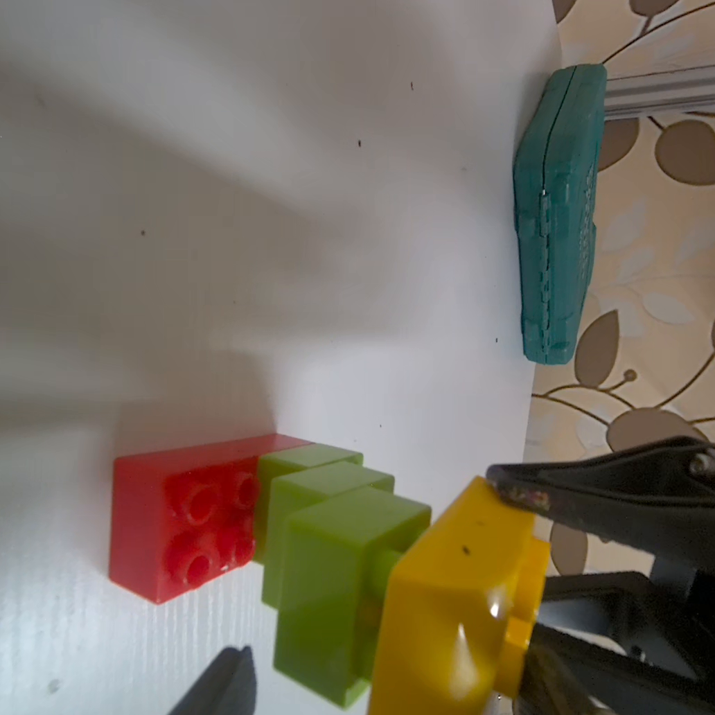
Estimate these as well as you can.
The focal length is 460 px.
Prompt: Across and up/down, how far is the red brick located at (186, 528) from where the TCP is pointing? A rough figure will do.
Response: left by 5 cm; up by 1 cm

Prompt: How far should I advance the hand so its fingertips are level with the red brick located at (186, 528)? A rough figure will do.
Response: 3 cm

